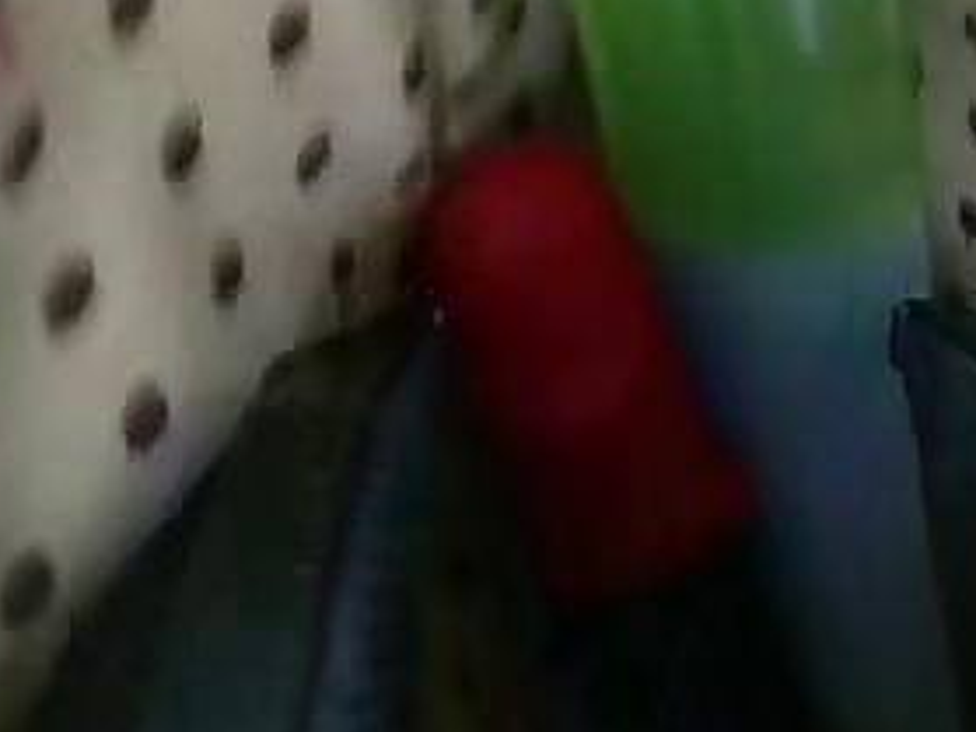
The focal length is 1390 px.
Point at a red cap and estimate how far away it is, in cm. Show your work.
Position in the image: (634, 485)
Edge pixels: (475, 160), (667, 577)
Apparent span = √((667 − 475)² + (577 − 160)²) = 459 px
Physical span ≈ 3.4 cm
Depth = focal length × physical span ÷ apparent span = 1390 × 3.4 ÷ 459 = 10.3 cm
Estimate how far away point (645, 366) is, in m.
0.10
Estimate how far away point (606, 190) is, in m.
0.10
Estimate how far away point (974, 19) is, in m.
0.10
